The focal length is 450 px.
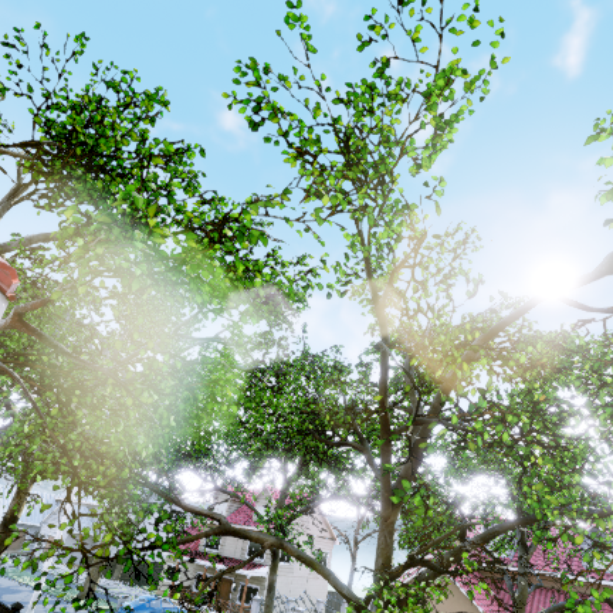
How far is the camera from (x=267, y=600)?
23.7m

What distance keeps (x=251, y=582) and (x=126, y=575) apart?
15.9 meters

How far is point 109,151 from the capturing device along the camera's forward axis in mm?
9355

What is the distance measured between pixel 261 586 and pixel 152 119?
34.0 meters

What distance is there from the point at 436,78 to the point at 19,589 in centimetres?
4232

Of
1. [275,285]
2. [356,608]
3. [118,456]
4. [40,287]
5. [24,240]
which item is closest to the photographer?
[275,285]

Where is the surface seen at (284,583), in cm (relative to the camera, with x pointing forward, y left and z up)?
(3407, 157, -2105)

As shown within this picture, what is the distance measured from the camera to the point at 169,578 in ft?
130

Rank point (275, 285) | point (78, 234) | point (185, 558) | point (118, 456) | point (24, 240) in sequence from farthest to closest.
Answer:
point (185, 558)
point (24, 240)
point (118, 456)
point (275, 285)
point (78, 234)

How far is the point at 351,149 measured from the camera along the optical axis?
7.41m

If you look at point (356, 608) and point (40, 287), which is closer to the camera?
point (356, 608)

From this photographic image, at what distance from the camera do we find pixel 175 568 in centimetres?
3980

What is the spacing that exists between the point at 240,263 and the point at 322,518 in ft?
129

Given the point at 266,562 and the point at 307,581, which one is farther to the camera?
the point at 307,581

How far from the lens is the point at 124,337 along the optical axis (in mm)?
19695

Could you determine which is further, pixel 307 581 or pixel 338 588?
pixel 307 581

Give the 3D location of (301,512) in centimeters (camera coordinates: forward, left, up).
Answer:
(2413, 20, -1108)

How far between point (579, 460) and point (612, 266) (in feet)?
12.4

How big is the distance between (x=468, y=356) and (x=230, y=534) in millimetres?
6071

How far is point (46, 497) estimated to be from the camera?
2209 inches

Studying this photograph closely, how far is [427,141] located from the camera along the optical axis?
6.49 m

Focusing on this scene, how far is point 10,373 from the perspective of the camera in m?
6.91

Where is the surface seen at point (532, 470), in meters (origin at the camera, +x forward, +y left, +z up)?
(9.00, -4.63, -3.34)
